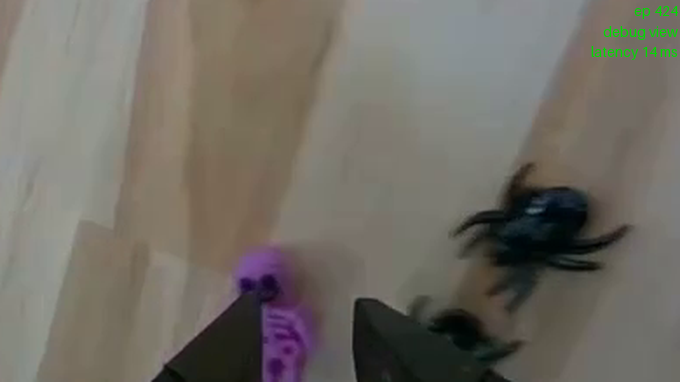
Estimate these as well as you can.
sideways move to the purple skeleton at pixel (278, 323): Left 6 mm.
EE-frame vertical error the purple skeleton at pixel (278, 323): Down 11 mm.
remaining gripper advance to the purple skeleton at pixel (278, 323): 18 mm.
